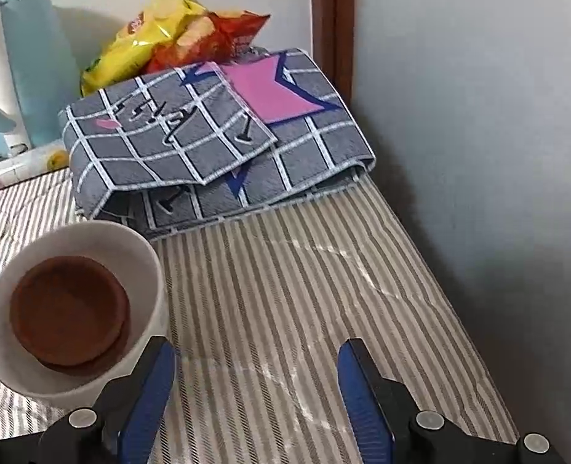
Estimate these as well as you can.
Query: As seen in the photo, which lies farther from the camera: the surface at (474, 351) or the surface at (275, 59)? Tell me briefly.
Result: The surface at (275, 59) is further away.
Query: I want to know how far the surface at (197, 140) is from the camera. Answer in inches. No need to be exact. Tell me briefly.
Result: That's 13 inches.
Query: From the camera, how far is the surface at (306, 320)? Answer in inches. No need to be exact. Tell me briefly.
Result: Looks like 10 inches.
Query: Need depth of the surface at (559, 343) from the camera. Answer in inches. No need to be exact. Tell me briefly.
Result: Looks like 11 inches.
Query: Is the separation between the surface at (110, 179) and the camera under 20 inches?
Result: Yes.
